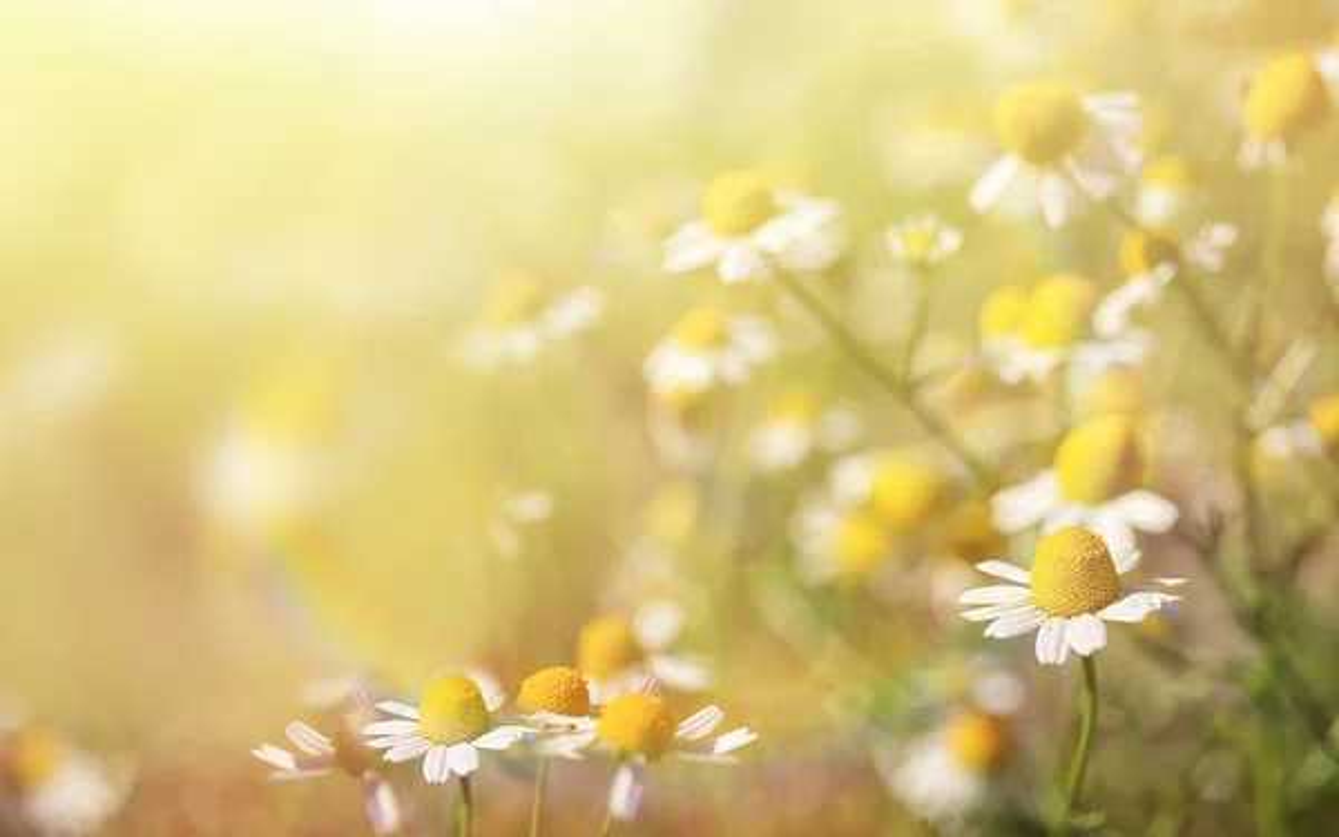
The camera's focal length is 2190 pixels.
How long is the chamomile flower at pixel 1065,597, measured along its longest visible side (cm)? Roughly is fine. Tell me briefly. Answer: Approximately 2 cm.
How far into the scene is the yellow disc floret at pixel 1074,574, counting from the camera (cm)? Roughly is fine. Tell me briefly. Answer: Roughly 21 cm.
From the camera's point of view, which is nearer: the green stem at pixel 887,380 or the chamomile flower at pixel 1065,597? Tell me briefly. Answer: The chamomile flower is nearer.
Estimate the true distance between the green stem at pixel 887,380 and the yellow disc floret at pixel 1074,574. In cm, please. Roughly is fine. Tell me briefly. Answer: The distance is about 6 cm.
